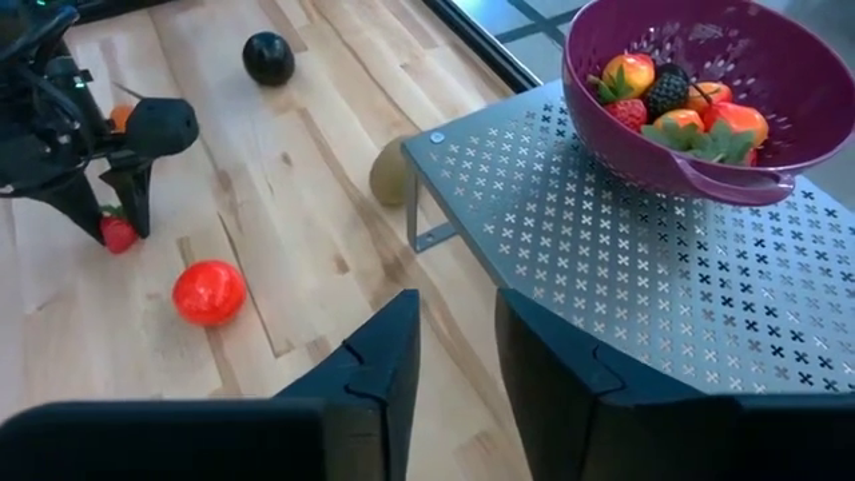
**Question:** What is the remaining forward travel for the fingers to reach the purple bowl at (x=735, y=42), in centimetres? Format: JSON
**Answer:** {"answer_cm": 20.4}

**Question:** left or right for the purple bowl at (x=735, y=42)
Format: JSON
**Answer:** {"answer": "right"}

